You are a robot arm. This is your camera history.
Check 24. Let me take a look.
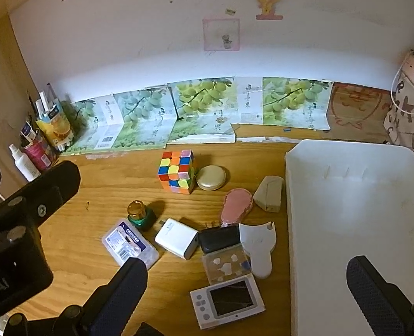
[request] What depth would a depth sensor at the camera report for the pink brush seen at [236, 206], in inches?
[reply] 14.5 in
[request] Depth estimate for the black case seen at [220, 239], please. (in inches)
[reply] 13.1 in
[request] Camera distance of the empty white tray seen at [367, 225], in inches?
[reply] 12.3 in
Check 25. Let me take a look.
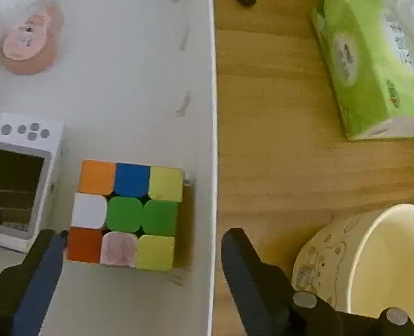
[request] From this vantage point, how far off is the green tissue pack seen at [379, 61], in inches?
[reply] 10.3 in
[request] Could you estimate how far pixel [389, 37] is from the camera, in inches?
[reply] 10.8 in
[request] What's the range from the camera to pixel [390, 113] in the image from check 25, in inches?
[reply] 9.9 in
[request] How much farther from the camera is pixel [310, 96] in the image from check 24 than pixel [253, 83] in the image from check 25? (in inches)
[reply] 6.8 in
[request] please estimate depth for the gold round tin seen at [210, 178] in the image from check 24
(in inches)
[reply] 16.5 in
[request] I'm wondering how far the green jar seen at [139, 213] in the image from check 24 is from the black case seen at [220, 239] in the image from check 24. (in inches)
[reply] 5.4 in
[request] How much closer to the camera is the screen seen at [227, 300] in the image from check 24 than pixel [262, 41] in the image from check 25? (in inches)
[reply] 1.7 in
